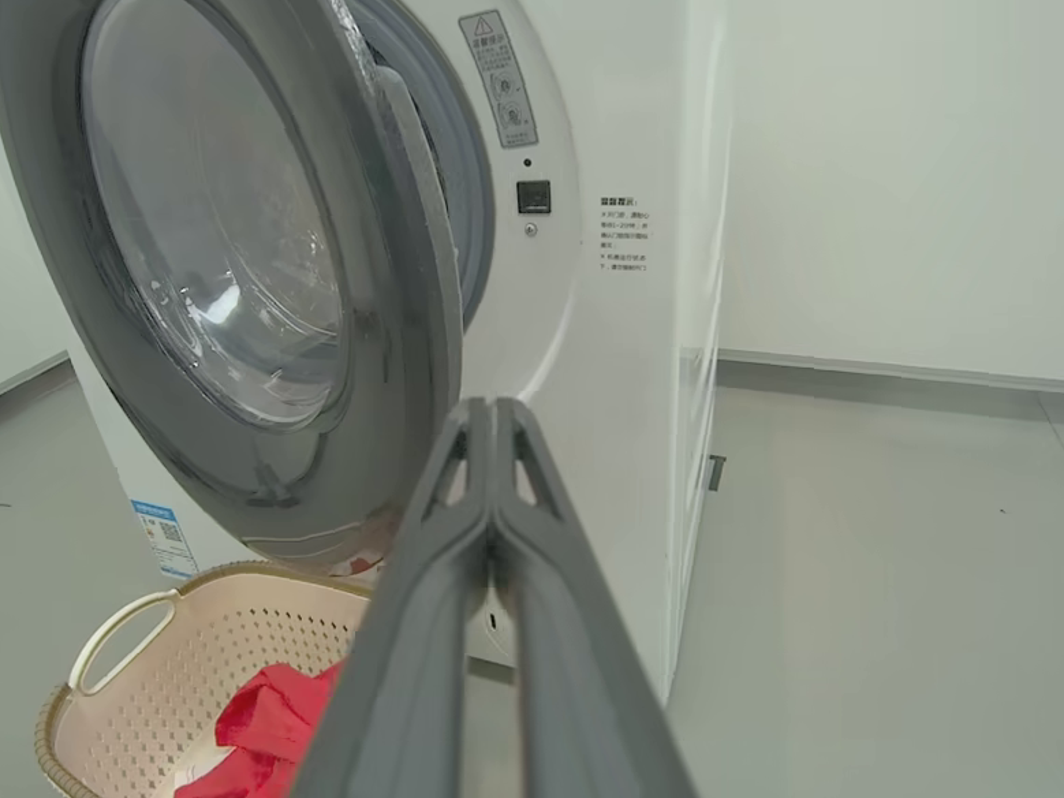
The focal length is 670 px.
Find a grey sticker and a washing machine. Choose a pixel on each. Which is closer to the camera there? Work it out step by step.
Grey sticker: pixel (485, 32), depth ~ 39.8 cm
Washing machine: pixel (364, 100), depth ~ 25.0 cm
Depths: 25.0 < 39.8
Closer to the camera: washing machine
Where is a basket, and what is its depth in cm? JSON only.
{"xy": [254, 615], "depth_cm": 65.6}
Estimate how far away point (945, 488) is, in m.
0.844
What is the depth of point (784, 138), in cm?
94.5
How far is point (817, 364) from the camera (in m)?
1.073
